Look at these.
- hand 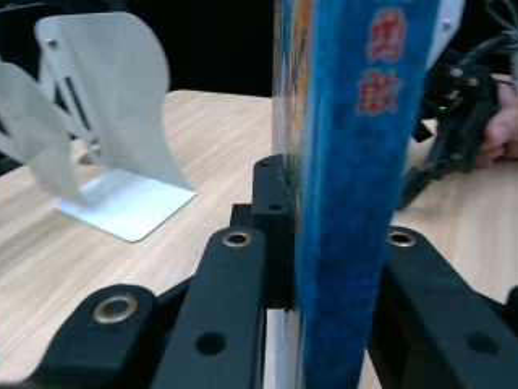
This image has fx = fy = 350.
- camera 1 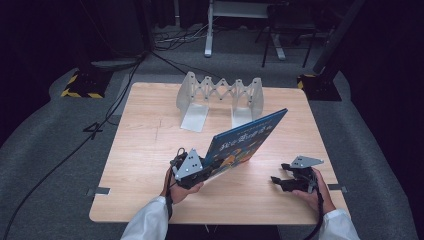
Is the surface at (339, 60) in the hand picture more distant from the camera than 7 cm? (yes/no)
No

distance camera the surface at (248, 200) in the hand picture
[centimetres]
35.3 cm

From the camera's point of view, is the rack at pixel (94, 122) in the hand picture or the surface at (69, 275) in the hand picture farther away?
The rack at pixel (94, 122) in the hand picture

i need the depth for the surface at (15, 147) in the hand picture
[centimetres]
35.4 cm

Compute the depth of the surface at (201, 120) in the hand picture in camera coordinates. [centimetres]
53.9 cm

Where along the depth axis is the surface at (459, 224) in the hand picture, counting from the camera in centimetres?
29.0 cm

